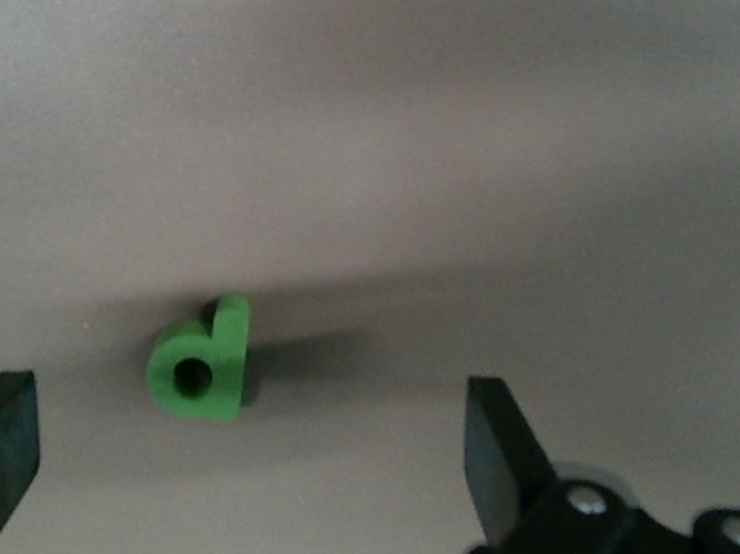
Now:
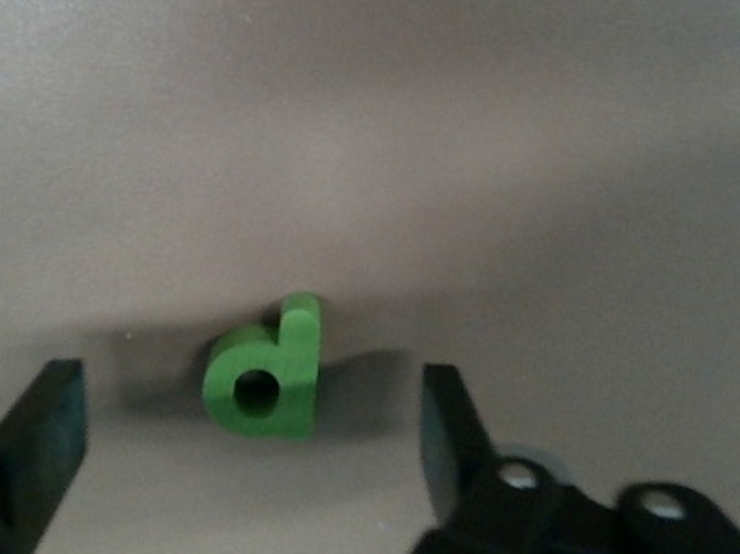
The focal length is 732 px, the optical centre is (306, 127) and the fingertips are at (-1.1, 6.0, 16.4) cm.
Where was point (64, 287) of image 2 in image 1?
[35, 278]
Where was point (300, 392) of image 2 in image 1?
[230, 379]
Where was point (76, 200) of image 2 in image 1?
[47, 205]
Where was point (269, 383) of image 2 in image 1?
[203, 370]
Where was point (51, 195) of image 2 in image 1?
[25, 201]
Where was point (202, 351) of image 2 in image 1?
[153, 336]
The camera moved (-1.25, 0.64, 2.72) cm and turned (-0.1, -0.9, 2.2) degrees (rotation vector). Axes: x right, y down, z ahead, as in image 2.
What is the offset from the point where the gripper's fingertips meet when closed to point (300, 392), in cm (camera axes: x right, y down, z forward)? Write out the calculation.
In image 1: (230, 379)
Lens distortion: small
With the camera's turn undone = (230, 379) rotated by (0.1, 0.9, -2.2) degrees = (251, 380)
Disparity in x = 251 - 300 = -49 px
Pixels from centre = 251 - 306 = -55 px
Depth = (focal length * move right - pixels from centre * move ahead) / disparity = (732 * (-1.25) - (-55) * 2.72) / (-49) = (-915 - (-149.6)) / (-49) = -765.4 / (-49) = 15.6 cm
Right of the camera = (x - centre x) * depth / focal length = (300 - 306) * 15.6 / 732 = -0.1 cm
Down from the camera = (y - centre y) * depth / focal length = (392 - 127) * 15.6 / 732 = 5.6 cm
Offset = (right, down, depth) - fingertips = (-0.1, 5.6, 15.6) - (-1.1, 6.0, 16.4) = (1.0, -0.4, -0.8) cm
If I closed now, would that point be between the fingertips? yes
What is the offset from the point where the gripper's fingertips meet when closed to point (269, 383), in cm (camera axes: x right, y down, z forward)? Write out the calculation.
In image 1: (203, 370)
Lens distortion: small
With the camera's turn undone = (203, 370) rotated by (0.1, 0.9, -2.2) degrees = (224, 372)
Disparity in x = 224 - 269 = -45 px
Pixels from centre = 224 - 306 = -82 px
Depth = (focal length * move right - pixels from centre * move ahead) / disparity = (732 * (-1.25) - (-82) * 2.72) / (-45) = (-915 - (-223.04)) / (-45) = -691.96 / (-45) = 15.4 cm
Right of the camera = (x - centre x) * depth / focal length = (269 - 306) * 15.4 / 732 = -0.8 cm
Down from the camera = (y - centre y) * depth / focal length = (383 - 127) * 15.4 / 732 = 5.4 cm
Offset = (right, down, depth) - fingertips = (-0.8, 5.4, 15.4) - (-1.1, 6.0, 16.4) = (0.3, -0.6, -1.0) cm
If I closed now, would that point be between the fingertips? yes
